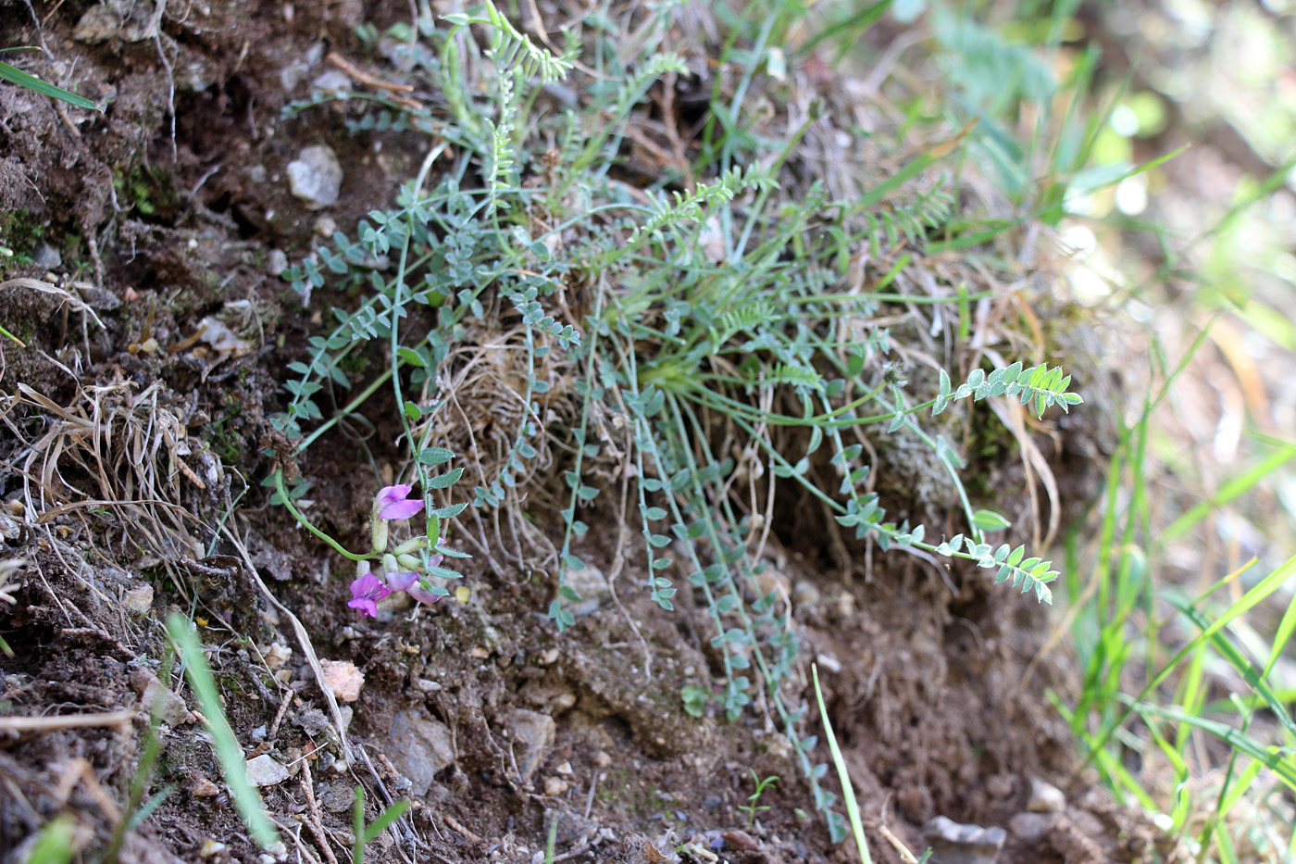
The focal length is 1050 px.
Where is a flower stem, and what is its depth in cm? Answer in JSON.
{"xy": [307, 523], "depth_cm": 27.5}
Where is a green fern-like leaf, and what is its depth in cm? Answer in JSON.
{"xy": [1011, 385], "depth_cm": 26.4}
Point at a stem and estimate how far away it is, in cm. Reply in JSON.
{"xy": [347, 408], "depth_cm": 31.7}
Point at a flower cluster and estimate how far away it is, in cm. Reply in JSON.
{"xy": [392, 558], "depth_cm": 27.7}
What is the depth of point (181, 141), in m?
0.341
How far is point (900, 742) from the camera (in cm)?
36.9
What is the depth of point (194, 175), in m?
0.340
